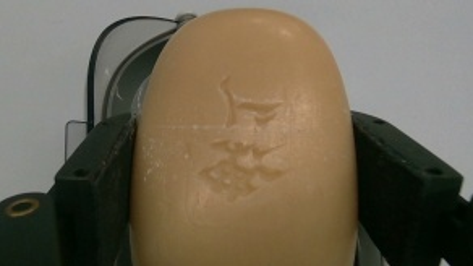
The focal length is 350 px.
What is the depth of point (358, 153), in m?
0.088
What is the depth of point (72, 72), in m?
0.191
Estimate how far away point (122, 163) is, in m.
0.082
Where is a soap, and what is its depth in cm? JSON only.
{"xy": [245, 214], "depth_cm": 7.3}
